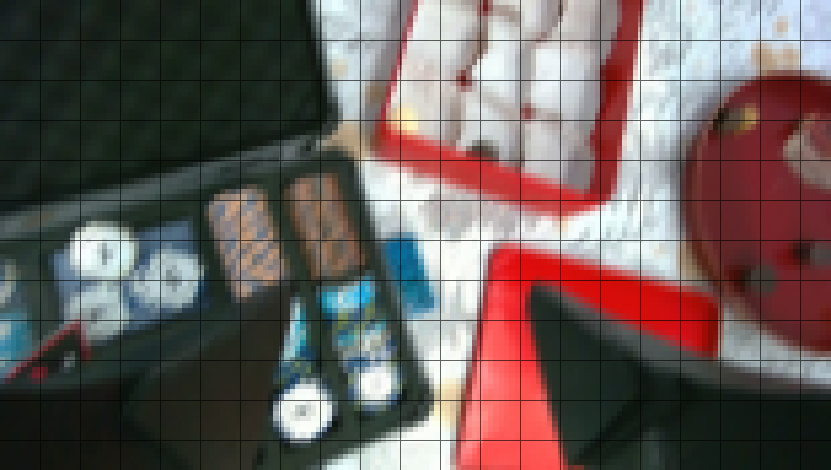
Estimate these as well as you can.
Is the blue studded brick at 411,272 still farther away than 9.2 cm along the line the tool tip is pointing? yes
